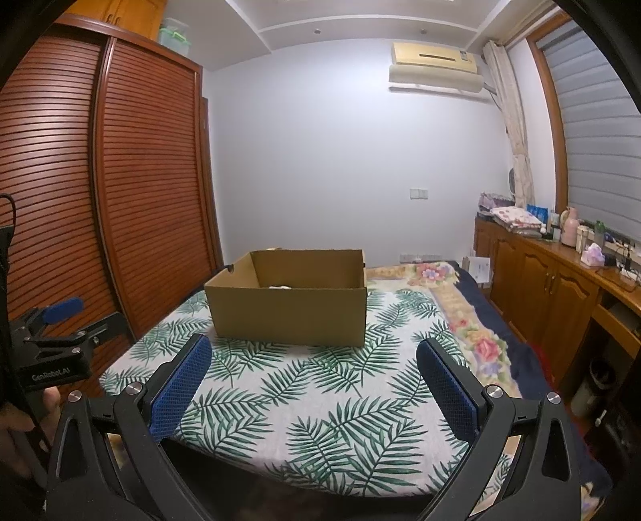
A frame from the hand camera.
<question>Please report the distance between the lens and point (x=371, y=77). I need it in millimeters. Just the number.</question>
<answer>1725</answer>
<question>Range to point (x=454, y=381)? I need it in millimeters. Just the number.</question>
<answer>78</answer>
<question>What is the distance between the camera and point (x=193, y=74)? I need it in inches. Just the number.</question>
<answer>40</answer>
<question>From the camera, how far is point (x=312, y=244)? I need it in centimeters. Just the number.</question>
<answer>236</answer>
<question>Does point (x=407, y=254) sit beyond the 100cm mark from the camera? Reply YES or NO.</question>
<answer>YES</answer>
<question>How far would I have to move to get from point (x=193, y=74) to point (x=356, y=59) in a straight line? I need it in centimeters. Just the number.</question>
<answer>151</answer>
